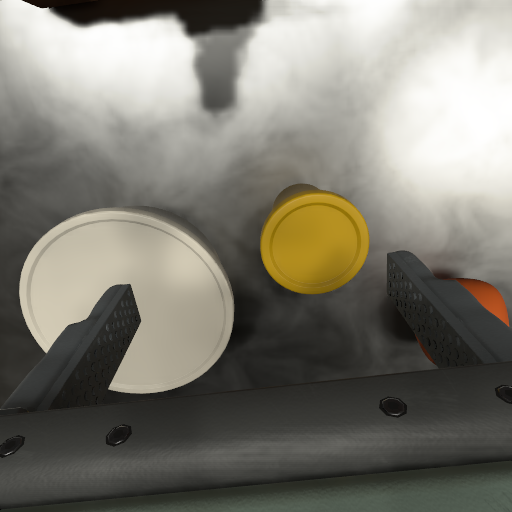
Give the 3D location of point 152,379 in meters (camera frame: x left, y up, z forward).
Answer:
(0.078, -0.093, 0.277)

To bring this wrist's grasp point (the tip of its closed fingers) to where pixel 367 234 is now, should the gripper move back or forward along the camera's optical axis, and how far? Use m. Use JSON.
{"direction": "forward", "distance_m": 0.044}

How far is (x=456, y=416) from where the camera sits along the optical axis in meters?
0.063

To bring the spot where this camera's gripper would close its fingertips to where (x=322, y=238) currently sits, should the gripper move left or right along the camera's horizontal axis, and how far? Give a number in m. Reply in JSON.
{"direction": "right", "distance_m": 0.036}

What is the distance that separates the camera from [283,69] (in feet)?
0.781

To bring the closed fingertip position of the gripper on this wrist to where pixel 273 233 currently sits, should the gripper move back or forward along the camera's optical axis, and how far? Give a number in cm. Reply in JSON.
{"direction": "forward", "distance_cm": 4.4}

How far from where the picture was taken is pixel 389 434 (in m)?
0.061

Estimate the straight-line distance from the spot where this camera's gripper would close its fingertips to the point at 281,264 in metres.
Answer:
0.055

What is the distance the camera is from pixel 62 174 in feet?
0.865

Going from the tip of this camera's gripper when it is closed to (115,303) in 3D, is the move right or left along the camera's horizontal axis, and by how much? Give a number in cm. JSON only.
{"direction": "left", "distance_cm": 5.7}

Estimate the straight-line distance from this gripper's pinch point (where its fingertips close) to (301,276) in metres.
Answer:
0.062

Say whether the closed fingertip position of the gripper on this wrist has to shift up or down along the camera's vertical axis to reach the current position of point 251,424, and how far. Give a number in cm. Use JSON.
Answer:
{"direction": "down", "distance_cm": 1.6}

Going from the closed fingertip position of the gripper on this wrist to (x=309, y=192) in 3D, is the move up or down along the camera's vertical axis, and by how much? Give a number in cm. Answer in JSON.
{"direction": "up", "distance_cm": 4.9}

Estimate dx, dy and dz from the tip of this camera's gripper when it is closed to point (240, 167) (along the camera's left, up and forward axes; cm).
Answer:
(1.3, 7.7, 10.0)

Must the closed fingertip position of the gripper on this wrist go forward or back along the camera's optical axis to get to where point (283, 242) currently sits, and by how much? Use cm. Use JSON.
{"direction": "forward", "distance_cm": 4.7}

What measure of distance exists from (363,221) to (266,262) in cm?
5.9

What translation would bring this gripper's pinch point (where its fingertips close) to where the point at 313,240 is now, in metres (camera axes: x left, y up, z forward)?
(-0.031, 0.023, 0.047)

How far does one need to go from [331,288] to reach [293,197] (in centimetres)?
6.0

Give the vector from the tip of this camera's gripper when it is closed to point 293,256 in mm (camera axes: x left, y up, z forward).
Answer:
(-20, 14, 51)
